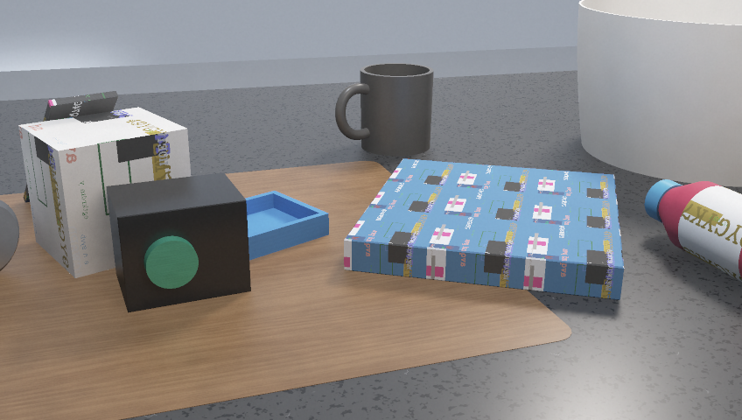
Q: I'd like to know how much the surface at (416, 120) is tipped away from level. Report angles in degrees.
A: about 89°
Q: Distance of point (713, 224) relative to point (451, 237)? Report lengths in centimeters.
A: about 16.4 cm
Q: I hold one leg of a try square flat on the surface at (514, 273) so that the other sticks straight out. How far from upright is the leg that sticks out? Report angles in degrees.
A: about 90°
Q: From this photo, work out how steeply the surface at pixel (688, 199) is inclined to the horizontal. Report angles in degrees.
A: about 47°
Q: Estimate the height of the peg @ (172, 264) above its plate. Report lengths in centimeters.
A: about 0.7 cm
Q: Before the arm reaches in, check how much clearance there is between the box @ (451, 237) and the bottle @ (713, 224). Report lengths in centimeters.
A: about 1.9 cm
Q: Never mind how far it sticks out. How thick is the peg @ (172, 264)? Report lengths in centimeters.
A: about 3.0 cm
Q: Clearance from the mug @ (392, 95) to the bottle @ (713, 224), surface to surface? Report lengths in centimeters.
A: about 25.1 cm
